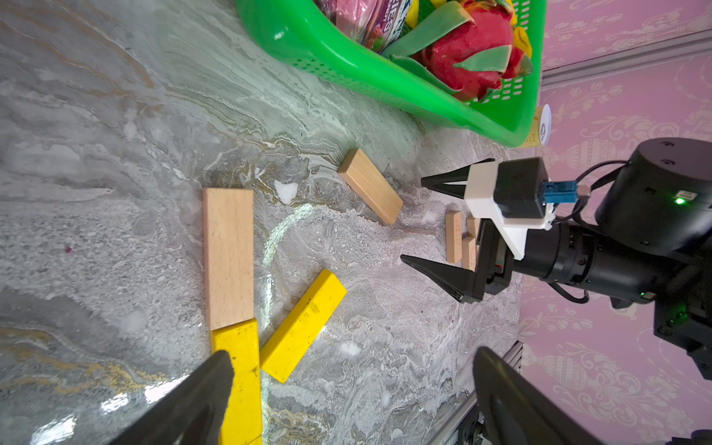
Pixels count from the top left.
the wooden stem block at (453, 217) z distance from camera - 14.9 in.
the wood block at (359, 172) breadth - 1.3 in.
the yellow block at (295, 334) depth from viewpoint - 8.3 in.
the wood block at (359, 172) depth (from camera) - 9.6 in.
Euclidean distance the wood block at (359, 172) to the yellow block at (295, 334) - 5.9 in.
